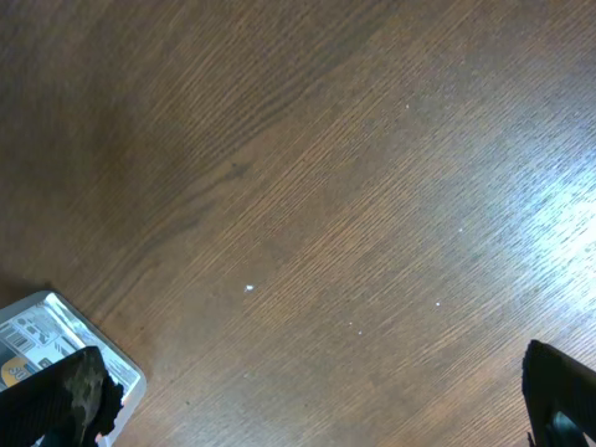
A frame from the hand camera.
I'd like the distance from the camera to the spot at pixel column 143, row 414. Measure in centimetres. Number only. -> 32.8
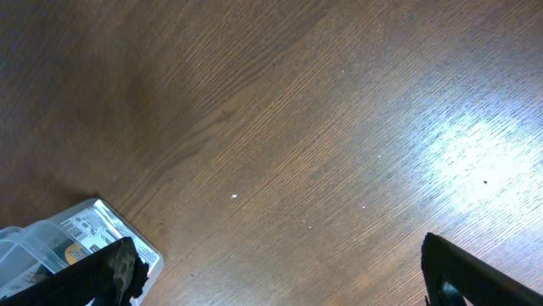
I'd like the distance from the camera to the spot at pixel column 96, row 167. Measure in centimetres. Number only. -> 29.7
